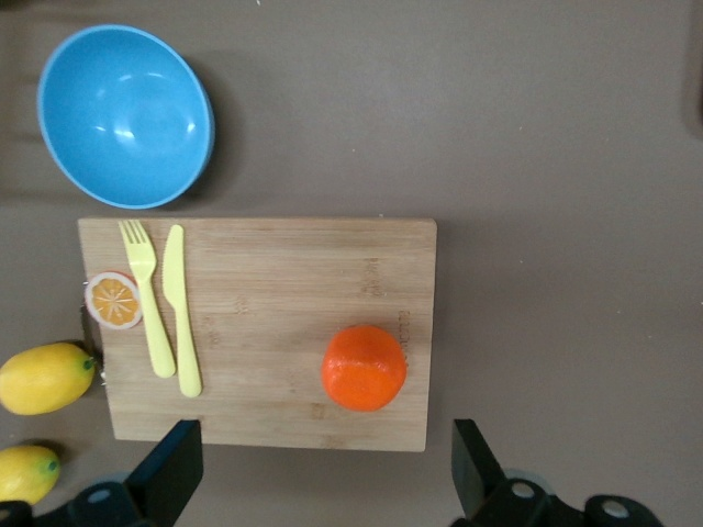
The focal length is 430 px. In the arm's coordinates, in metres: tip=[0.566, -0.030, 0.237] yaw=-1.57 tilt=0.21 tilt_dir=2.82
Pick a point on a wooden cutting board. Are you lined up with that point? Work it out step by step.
Wooden cutting board: at (277, 284)
Where the gripper would land: (360, 263)
Offset right in the picture: about -0.078 m
Offset up in the picture: about -0.020 m
Picture right, in the arm's axes = (cos(yaw), sin(yaw)) = (cos(-1.57), sin(-1.57)) = (0.001, -1.000)
Picture up, in the arm's axes = (-sin(yaw), cos(yaw)) = (1.000, 0.001)
Move = offset right * picture right + offset up * picture up = -0.078 * (0.001, -1.000) + (-0.020) * (1.000, 0.001) = (-0.020, 0.078) m
New position = tip + move = (0.566, -0.030) + (-0.020, 0.078) = (0.546, 0.048) m
Length of the move = sqrt((-0.020)^2 + 0.078^2) = 0.081 m
Lined up (within 0.02 m)? 0.081 >= 0.02, so no
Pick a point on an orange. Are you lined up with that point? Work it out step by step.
Orange: at (365, 368)
Where the gripper would land: (360, 263)
Offset right in the picture: about 0.006 m
Offset up in the picture: about -0.070 m
Picture right, in the arm's axes = (cos(yaw), sin(yaw)) = (cos(-1.57), sin(-1.57)) = (0.001, -1.000)
Picture up, in the arm's axes = (-sin(yaw), cos(yaw)) = (1.000, 0.001)
Move = offset right * picture right + offset up * picture up = 0.006 * (0.001, -1.000) + (-0.070) * (1.000, 0.001) = (-0.070, -0.006) m
New position = tip + move = (0.566, -0.030) + (-0.070, -0.006) = (0.496, -0.036) m
Length of the move = sqrt((-0.070)^2 + (-0.006)^2) = 0.070 m
Lined up (within 0.02 m)? 0.070 >= 0.02, so no
